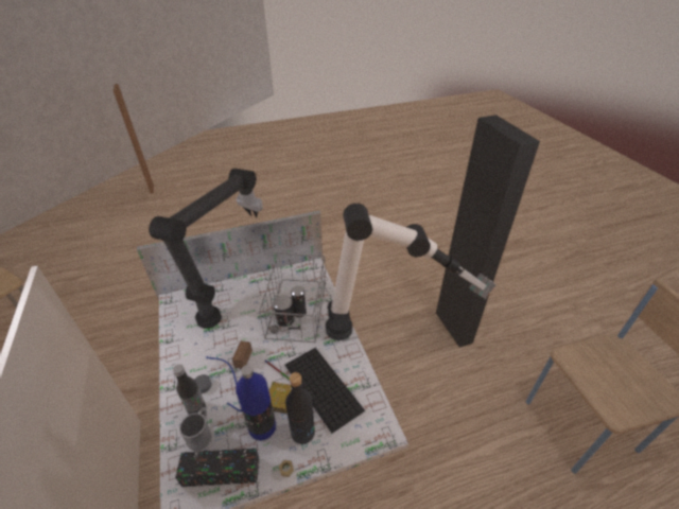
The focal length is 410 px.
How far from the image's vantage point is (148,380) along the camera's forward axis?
2.419 metres

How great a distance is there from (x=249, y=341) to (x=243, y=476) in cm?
45.8

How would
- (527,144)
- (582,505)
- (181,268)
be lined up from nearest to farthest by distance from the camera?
1. (181,268)
2. (527,144)
3. (582,505)

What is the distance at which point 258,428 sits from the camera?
119.4 cm

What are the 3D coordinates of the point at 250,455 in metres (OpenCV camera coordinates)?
(-0.249, 0.565, 1.143)

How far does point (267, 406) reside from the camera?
3.802 ft

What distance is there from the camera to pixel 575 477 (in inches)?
78.19

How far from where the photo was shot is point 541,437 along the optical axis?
7.014ft

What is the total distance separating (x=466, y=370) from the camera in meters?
2.449

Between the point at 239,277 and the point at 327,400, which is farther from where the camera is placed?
the point at 239,277

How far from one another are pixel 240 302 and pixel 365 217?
0.752 m

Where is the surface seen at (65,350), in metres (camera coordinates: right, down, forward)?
(-1.042, 0.365, 1.545)

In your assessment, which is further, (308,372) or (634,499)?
(634,499)

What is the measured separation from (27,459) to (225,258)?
894 mm

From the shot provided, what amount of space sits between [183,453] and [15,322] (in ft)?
2.247

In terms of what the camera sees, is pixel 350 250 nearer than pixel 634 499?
Yes

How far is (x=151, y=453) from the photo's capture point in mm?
2093

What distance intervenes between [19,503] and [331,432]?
33.70 inches

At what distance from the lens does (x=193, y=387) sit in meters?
1.223

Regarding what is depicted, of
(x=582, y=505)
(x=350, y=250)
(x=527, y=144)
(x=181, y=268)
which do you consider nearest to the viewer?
(x=350, y=250)

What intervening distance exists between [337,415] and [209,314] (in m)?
0.627

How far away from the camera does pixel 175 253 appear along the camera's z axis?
1.308 m

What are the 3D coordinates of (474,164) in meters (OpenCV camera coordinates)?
(0.666, -0.441, 2.001)
